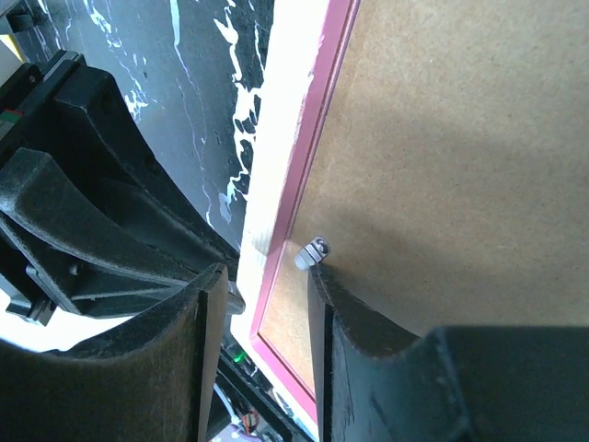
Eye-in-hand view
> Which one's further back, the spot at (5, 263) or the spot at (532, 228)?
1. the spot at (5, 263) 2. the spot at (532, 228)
1. the spot at (5, 263)
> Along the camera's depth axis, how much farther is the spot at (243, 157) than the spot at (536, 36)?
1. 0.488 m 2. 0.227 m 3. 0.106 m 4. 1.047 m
3. 0.106 m
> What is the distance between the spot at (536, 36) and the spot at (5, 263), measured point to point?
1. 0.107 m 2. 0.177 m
2. 0.177 m
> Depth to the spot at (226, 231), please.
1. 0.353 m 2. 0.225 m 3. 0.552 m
2. 0.225 m
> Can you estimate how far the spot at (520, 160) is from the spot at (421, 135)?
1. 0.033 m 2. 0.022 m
2. 0.022 m
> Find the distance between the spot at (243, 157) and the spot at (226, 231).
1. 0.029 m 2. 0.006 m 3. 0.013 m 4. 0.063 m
4. 0.063 m
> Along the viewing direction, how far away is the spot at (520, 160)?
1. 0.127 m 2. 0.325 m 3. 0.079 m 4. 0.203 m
3. 0.079 m
